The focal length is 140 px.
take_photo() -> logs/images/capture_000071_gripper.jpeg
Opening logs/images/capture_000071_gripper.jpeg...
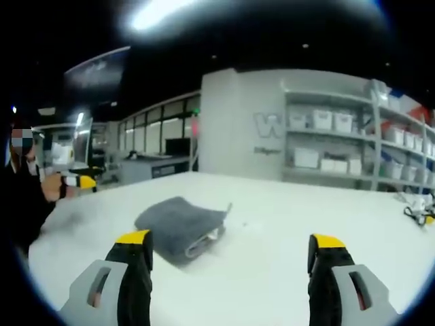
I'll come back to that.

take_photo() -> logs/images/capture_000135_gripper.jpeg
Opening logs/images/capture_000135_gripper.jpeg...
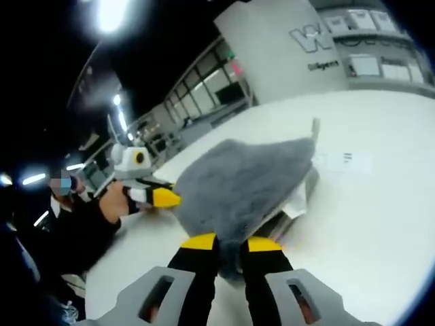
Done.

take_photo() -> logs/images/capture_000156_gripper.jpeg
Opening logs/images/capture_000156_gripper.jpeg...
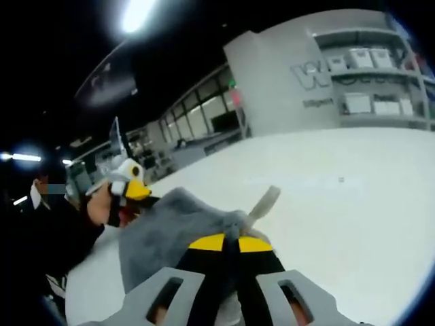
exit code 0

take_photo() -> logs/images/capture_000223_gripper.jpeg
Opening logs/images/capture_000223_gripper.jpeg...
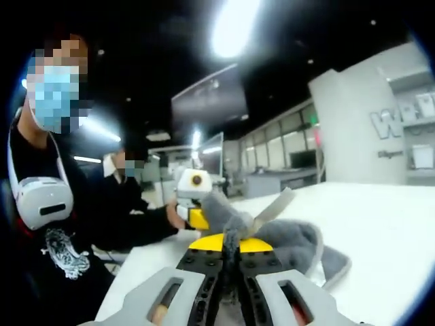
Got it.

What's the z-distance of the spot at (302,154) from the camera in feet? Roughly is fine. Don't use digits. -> Eleven feet.
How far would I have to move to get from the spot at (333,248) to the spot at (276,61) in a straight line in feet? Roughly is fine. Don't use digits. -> Ten feet.
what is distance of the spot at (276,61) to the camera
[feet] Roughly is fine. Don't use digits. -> Seven feet.
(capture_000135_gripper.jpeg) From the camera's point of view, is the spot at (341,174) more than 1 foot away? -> No.
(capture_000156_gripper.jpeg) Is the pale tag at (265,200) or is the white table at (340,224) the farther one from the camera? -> The pale tag.
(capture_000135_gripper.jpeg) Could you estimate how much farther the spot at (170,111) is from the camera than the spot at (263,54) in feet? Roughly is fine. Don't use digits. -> Twelve feet.
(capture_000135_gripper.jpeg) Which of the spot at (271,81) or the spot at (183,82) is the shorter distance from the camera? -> The spot at (271,81).
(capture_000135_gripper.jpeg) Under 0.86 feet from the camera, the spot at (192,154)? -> No.
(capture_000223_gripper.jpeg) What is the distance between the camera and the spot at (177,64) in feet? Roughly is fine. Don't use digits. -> Six feet.
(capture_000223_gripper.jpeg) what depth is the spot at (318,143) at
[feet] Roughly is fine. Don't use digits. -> Seven feet.
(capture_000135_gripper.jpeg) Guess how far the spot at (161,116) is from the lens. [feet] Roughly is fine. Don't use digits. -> Seventeen feet.
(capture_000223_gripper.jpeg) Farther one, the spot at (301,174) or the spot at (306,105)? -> The spot at (306,105).
